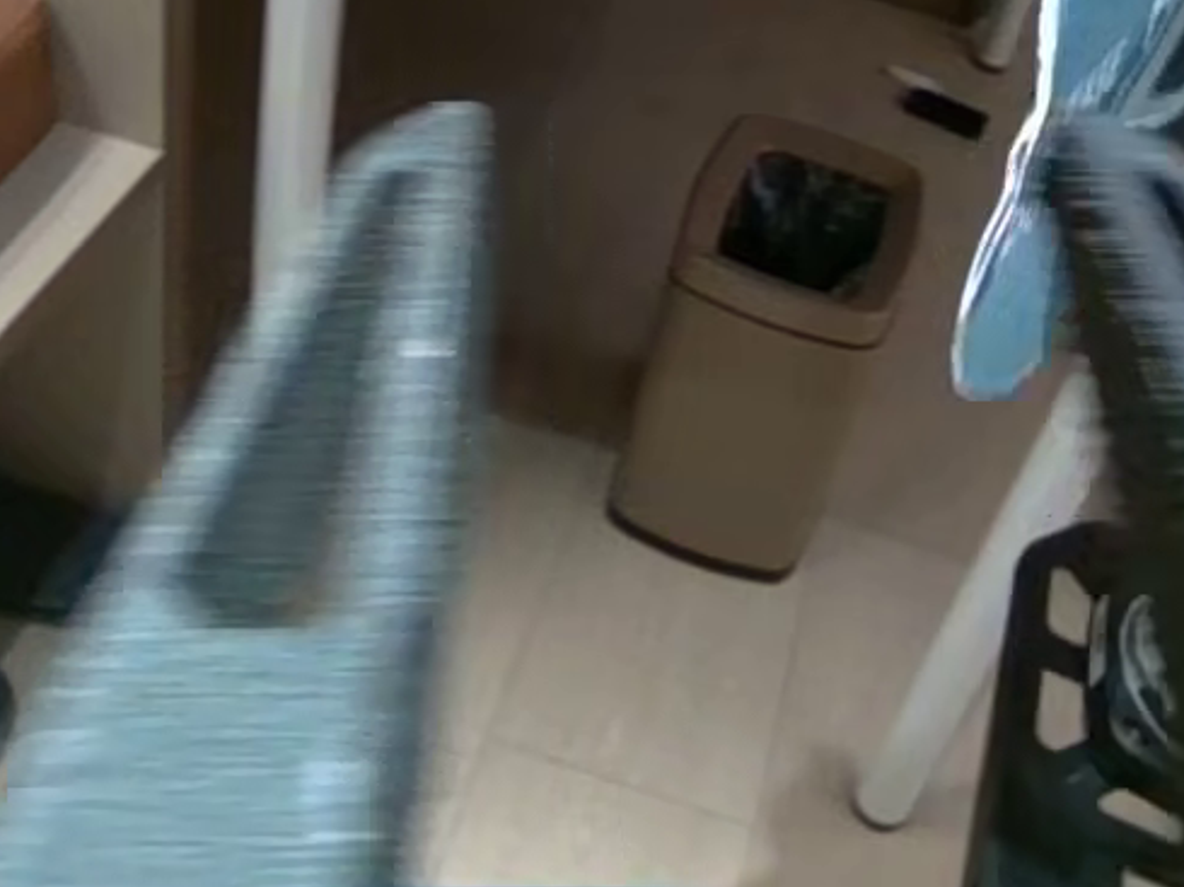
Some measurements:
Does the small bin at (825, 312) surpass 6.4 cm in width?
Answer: Yes
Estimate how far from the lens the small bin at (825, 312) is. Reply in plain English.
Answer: The distance between the lens and the small bin at (825, 312) is 106.0 cm.
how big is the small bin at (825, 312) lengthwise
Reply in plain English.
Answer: At its longest, the small bin at (825, 312) measures roughly 34.1 cm.
